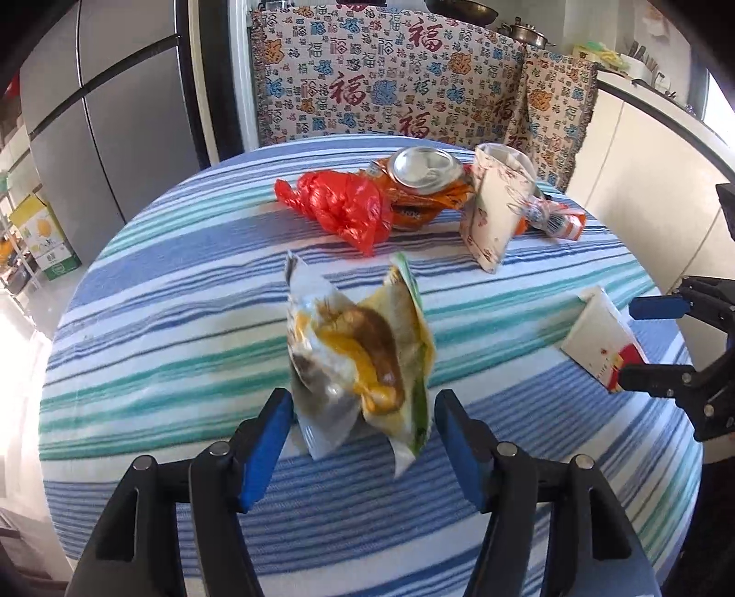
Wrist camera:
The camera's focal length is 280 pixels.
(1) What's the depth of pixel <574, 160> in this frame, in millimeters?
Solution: 648 mm
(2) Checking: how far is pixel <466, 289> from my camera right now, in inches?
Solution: 6.9 in
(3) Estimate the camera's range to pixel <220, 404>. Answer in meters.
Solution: 0.119 m
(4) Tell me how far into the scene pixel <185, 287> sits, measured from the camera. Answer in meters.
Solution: 0.166 m
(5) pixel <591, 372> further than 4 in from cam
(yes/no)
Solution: Yes
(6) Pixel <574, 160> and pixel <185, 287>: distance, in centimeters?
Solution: 111.2 cm
